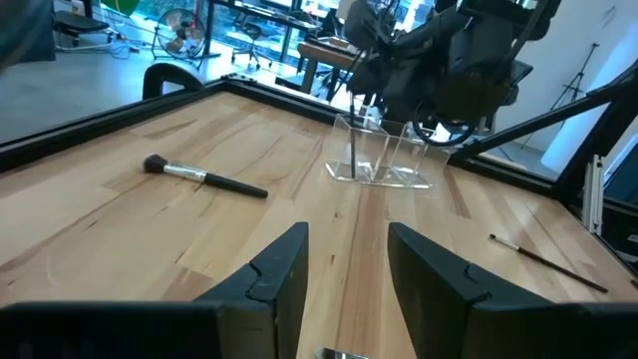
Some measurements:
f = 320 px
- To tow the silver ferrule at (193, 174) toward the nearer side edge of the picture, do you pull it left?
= yes
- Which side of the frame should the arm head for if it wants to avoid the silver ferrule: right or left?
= right
